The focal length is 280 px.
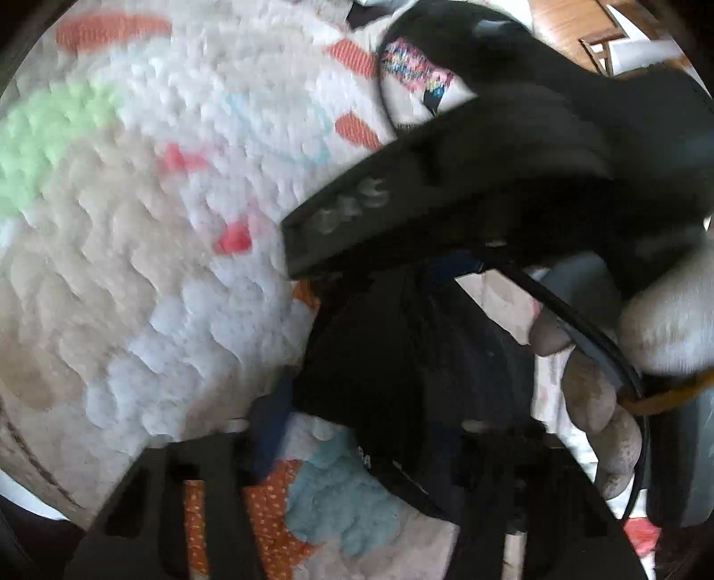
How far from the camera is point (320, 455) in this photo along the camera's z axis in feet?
0.38

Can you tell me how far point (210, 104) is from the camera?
0.412 ft

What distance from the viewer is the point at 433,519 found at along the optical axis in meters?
0.15

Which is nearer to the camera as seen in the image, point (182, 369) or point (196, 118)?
point (182, 369)

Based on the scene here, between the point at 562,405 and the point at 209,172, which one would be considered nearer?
the point at 209,172

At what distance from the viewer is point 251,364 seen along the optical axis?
10.7cm

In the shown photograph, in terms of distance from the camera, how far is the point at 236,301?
4.32 inches

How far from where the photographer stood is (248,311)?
0.11 meters

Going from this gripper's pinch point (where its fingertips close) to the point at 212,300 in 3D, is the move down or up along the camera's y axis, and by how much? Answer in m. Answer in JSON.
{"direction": "up", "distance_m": 0.035}

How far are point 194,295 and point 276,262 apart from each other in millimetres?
46

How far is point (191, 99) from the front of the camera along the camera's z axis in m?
0.12

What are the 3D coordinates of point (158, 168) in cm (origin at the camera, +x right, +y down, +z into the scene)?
(-9.5, -6.3, 9.5)

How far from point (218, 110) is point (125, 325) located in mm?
143

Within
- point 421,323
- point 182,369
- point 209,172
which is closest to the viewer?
point 182,369

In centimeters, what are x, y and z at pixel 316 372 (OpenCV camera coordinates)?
(-1.8, 3.3, 12.3)

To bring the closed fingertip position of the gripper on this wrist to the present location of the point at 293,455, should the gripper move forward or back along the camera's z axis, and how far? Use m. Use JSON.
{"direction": "back", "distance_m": 0.024}

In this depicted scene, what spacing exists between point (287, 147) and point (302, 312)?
116 millimetres

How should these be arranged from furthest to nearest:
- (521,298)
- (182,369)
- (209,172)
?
1. (521,298)
2. (209,172)
3. (182,369)

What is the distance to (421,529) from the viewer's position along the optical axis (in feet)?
0.45

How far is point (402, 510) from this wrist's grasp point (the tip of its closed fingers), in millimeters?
104

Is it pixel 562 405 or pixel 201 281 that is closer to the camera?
pixel 201 281

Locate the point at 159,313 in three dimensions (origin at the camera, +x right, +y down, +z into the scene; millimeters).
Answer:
(-75, 5, 85)

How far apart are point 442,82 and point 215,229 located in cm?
40.7

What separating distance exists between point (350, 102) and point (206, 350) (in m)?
0.28

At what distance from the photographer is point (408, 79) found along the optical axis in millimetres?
312

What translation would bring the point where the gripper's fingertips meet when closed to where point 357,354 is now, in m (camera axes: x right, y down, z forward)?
(0.001, -0.008, 0.003)

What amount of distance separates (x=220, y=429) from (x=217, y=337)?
3.7 centimetres
